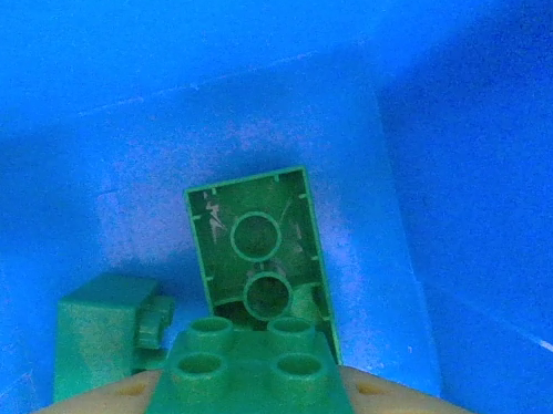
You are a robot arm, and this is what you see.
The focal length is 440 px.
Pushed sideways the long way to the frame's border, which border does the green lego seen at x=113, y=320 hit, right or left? right
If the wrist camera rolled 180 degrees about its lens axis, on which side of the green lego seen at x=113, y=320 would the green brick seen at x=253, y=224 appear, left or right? left
